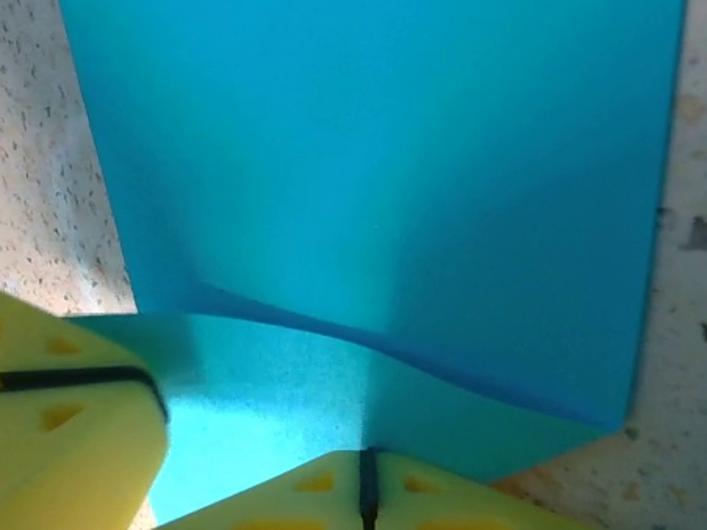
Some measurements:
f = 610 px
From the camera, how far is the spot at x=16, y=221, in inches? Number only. 7.3
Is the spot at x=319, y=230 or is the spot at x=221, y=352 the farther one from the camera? spot at x=221, y=352
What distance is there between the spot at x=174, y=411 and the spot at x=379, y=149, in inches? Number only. 3.1
